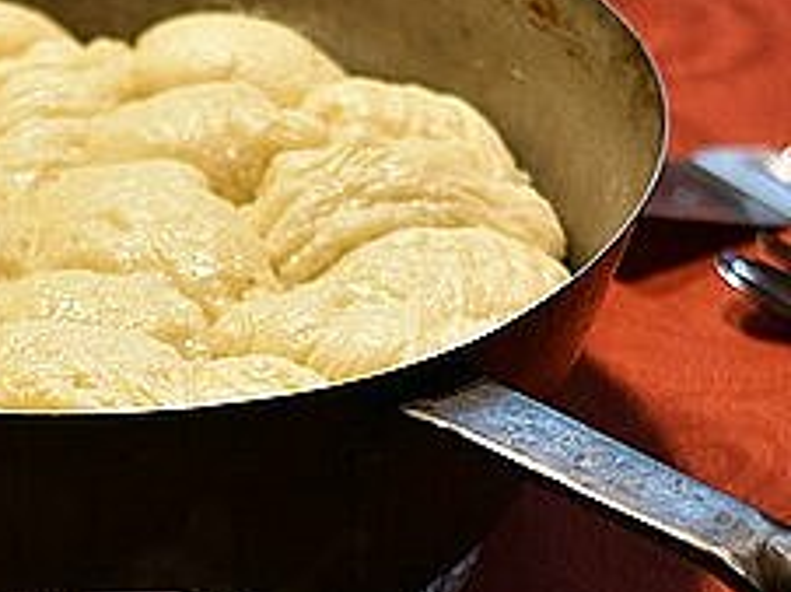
### Can you tell how far the steamed dumpling at x=393, y=303 is from the camera? Measure in meters. Number only.
1.33

### Actual length of the steamed dumpling at x=393, y=303, please. Measure in meters. Number only.
0.11

